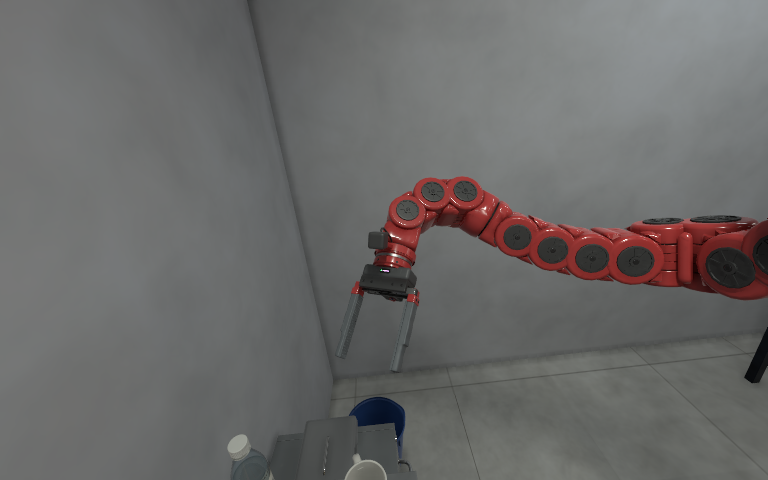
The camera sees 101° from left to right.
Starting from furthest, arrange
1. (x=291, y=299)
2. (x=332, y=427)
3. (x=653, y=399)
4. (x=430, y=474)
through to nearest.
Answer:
(x=653, y=399), (x=430, y=474), (x=291, y=299), (x=332, y=427)

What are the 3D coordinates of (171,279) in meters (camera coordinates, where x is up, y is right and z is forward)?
(-0.080, -0.433, 0.643)

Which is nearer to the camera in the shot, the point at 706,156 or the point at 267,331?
the point at 267,331

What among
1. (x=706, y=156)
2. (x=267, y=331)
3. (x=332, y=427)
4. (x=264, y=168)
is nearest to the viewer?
(x=332, y=427)

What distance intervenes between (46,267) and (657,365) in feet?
8.774

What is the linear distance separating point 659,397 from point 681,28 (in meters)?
1.820

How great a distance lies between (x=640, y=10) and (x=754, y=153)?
0.984m

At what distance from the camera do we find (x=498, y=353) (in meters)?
2.037

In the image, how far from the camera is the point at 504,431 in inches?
64.52

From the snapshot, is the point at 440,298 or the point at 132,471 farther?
the point at 440,298

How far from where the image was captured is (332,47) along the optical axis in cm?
133.8

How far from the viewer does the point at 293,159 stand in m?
1.511

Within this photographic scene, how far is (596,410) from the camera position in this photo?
169.1 cm

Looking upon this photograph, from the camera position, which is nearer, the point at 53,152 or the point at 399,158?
the point at 53,152

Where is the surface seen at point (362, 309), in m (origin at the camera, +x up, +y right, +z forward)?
(-0.410, -0.127, 1.862)

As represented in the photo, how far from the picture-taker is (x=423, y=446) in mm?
1612

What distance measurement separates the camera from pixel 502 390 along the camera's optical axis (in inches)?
73.40

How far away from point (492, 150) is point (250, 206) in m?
1.129

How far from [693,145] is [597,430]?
150.0 centimetres

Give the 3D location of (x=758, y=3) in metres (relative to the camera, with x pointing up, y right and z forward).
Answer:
(1.002, 1.587, 1.339)

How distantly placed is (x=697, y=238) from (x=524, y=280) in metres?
1.449

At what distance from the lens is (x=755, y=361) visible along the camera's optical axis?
5.603 feet

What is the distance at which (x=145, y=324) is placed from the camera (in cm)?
56.3
